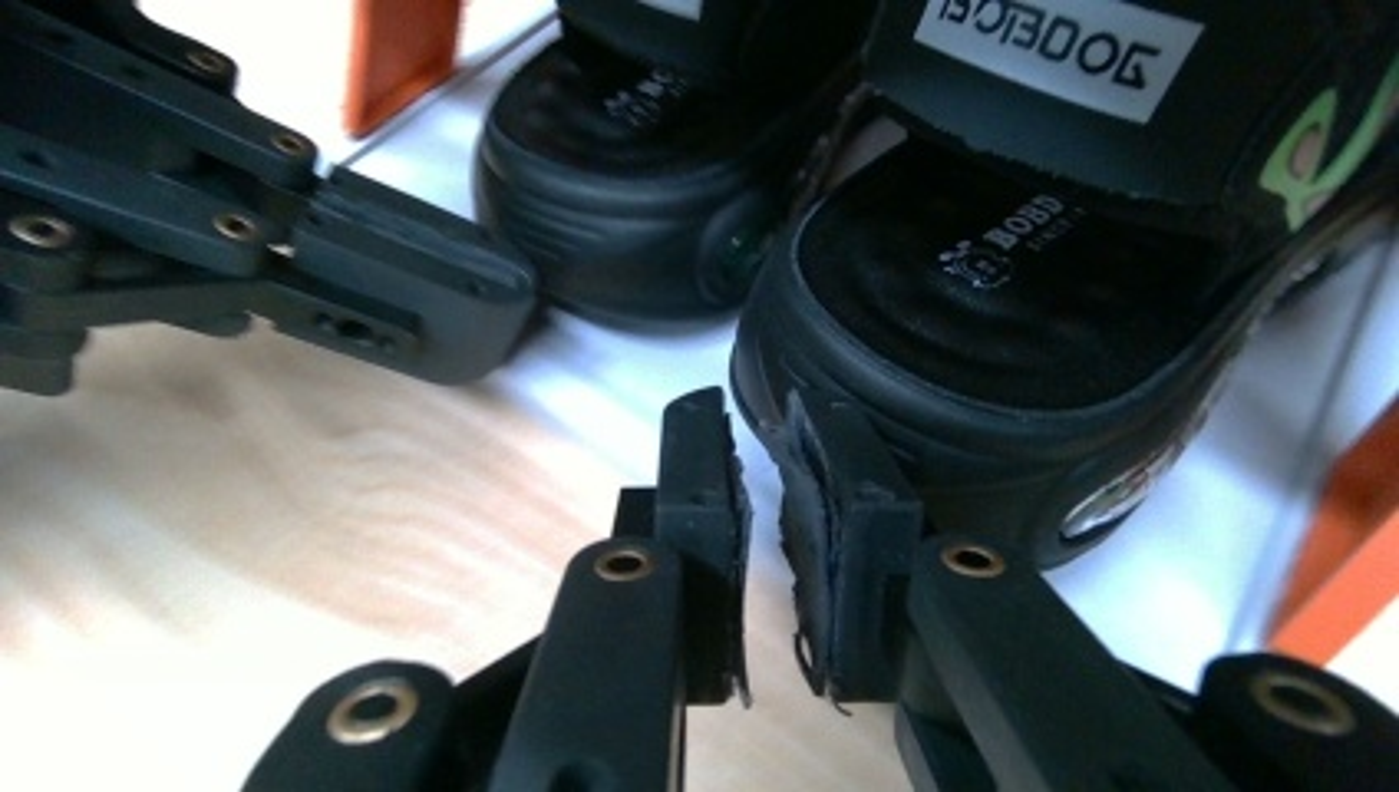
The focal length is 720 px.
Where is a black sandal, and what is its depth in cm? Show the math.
Location: (661, 123)
Opposite edges: (480, 161), (826, 161)
Size in the image = 826 - 480 = 346 px
Actual size ~ 7.1 cm
Distance = focal length * actual size / size in the image = 720 * 7.1 / 346 = 14.8 cm
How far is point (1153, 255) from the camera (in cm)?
9.9
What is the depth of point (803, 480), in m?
0.084
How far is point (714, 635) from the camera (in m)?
0.073
